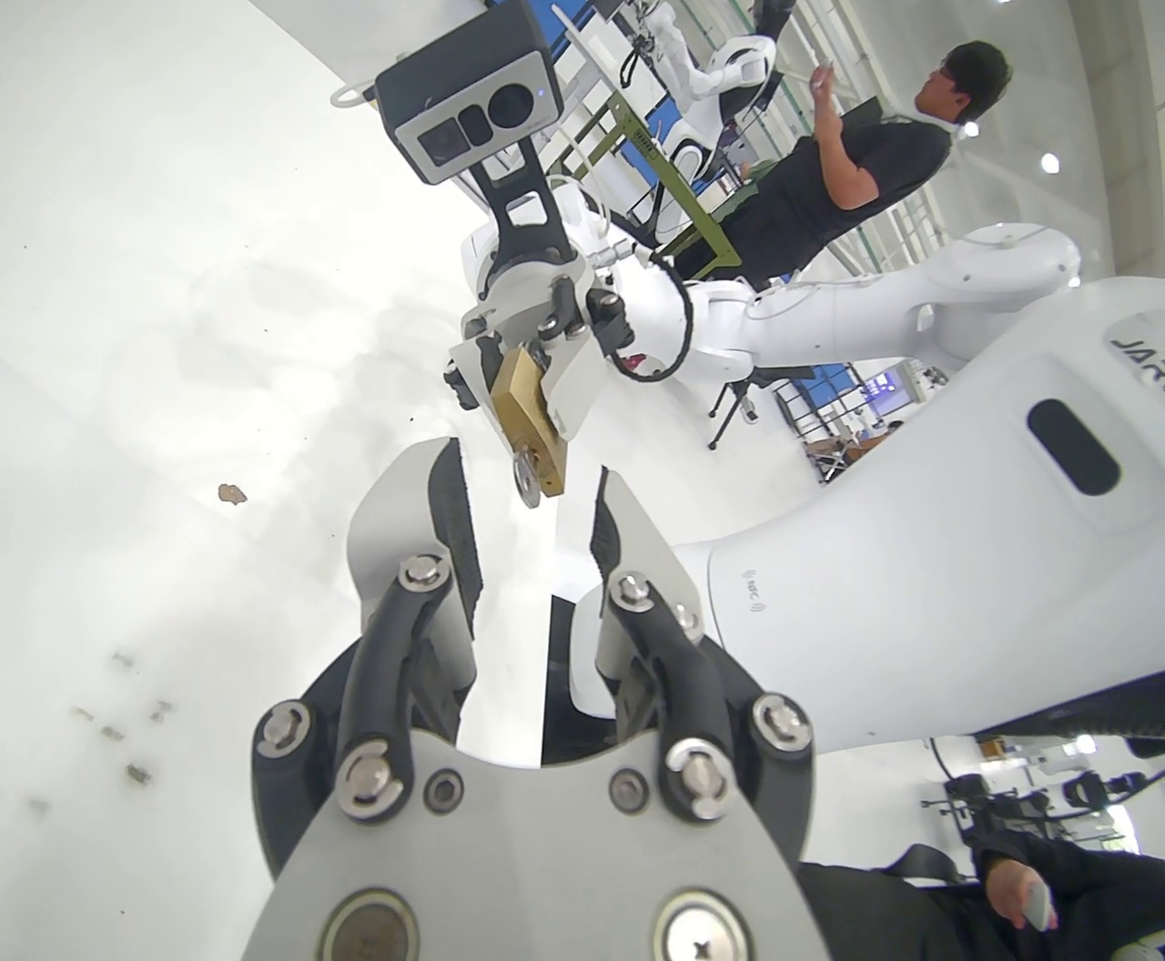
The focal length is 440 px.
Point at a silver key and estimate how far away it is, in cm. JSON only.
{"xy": [526, 476], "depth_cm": 14.9}
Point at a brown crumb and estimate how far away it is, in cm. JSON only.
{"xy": [231, 495], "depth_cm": 23.3}
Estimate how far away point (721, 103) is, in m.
1.95
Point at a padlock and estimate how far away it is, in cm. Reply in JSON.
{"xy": [526, 410], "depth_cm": 14.0}
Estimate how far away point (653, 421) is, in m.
2.67
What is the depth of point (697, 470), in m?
2.85
